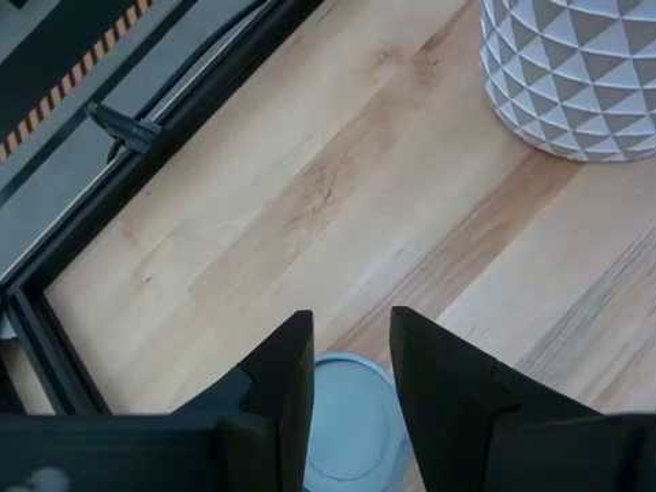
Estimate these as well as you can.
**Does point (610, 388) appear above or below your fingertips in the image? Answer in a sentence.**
In the image, point (610, 388) is below the fingertips.

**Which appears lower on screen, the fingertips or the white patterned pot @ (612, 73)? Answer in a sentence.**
The fingertips are lower in the photo.

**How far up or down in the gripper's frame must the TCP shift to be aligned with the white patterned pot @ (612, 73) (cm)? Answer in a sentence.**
Go 6.3 cm up.

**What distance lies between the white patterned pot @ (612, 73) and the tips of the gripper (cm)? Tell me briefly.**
About 15.9 cm straight-line.

